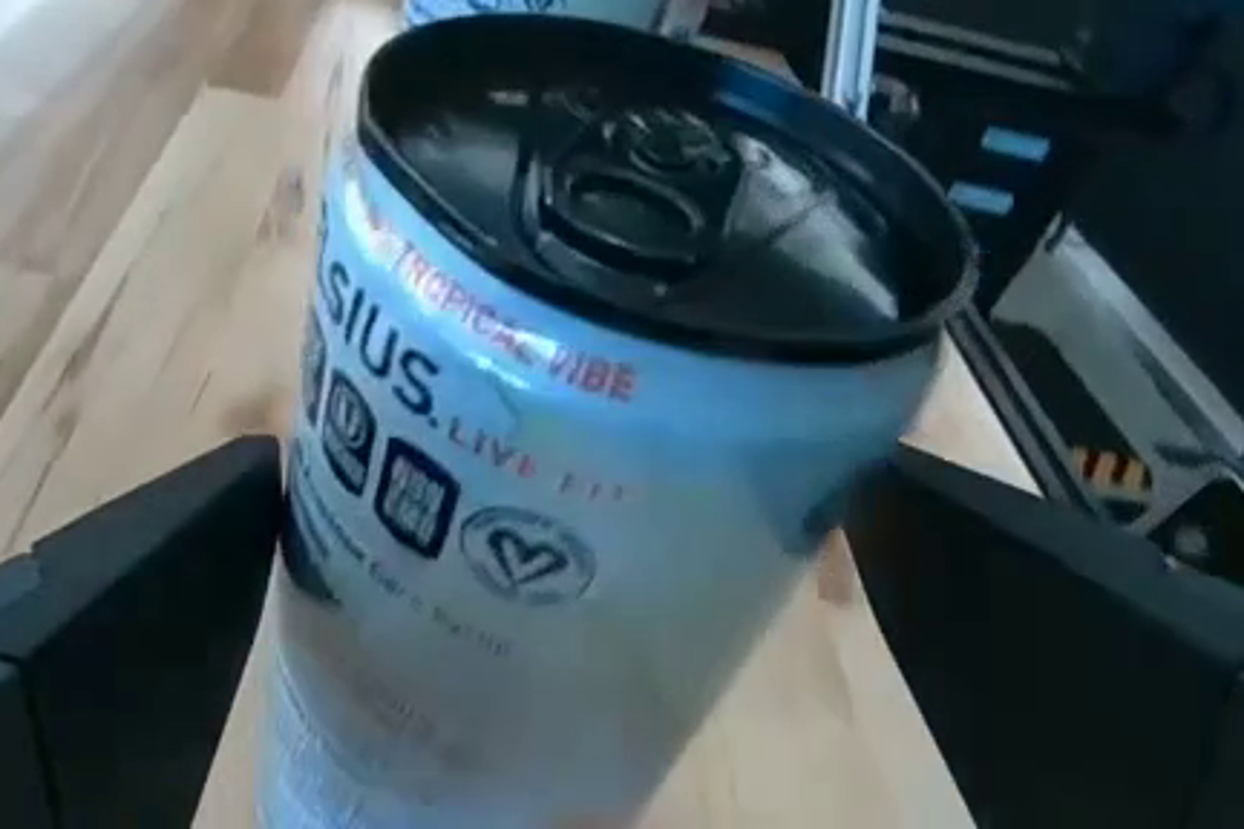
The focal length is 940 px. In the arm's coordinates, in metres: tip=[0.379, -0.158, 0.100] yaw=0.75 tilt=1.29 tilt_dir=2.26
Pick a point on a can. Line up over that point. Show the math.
Can: pixel (646, 272)
Spot straight below the gripper: (577, 482)
Error right in the picture ≈ -0.007 m (as if seen from straight overhead; perspective puts the point's pixel right of the landing spot)
Error up in the picture ≈ -0.017 m (as if seen from straight overhead; perspective puts the point's pixel above the landing spot)
Picture right, in the arm's axes = (cos(yaw), sin(yaw)) = (cos(0.75), sin(0.75)) = (0.732, 0.682)
Picture up, in the arm's axes = (-sin(yaw), cos(yaw)) = (-0.682, 0.732)
Move = error right × picture right + error up × picture up = -0.007 × (0.732, 0.682) + (-0.017) × (-0.682, 0.732) = (0.006, -0.017) m
New position = tip + move = (0.379, -0.158) + (0.006, -0.017) = (0.385, -0.175) m
Length of the move = √(0.006² + (-0.017)²) = 0.018 m
Lined up before moving (within 0.02 m)? 0.018 < 0.02, so yes
